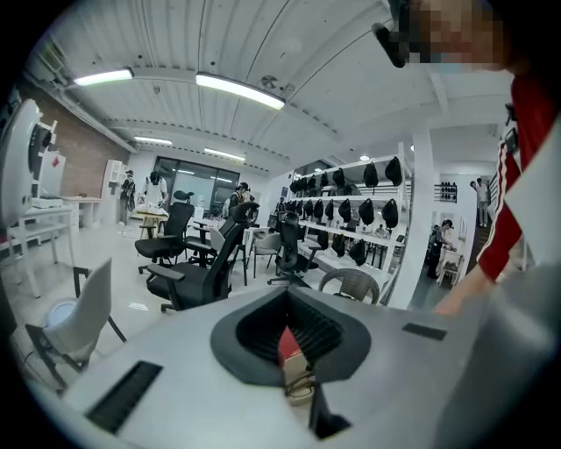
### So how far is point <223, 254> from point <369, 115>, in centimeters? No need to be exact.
267 centimeters

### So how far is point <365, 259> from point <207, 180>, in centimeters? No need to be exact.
508 centimeters

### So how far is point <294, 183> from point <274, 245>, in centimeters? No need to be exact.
121 centimeters

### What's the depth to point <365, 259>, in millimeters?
1168 millimeters

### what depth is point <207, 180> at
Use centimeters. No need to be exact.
428 centimeters

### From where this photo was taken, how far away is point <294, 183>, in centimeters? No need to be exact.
244 centimeters

